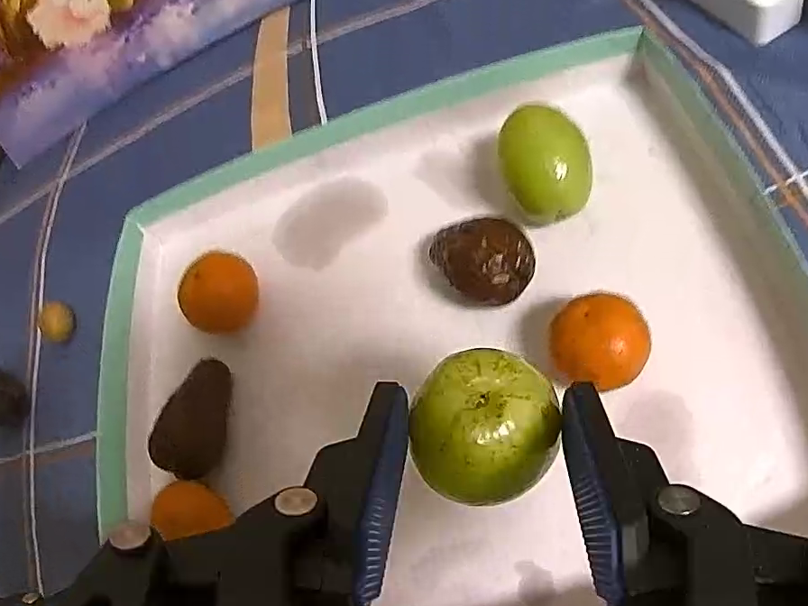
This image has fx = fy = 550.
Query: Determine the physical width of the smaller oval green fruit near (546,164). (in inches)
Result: 1.4 in.
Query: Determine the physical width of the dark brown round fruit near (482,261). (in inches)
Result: 1.5 in.
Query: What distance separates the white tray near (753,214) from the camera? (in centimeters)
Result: 19.4 cm.
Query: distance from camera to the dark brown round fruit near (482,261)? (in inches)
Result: 7.9 in.
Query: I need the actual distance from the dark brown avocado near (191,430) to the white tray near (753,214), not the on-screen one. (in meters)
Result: 0.234 m.
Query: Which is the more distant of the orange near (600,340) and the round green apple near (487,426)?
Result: The orange.
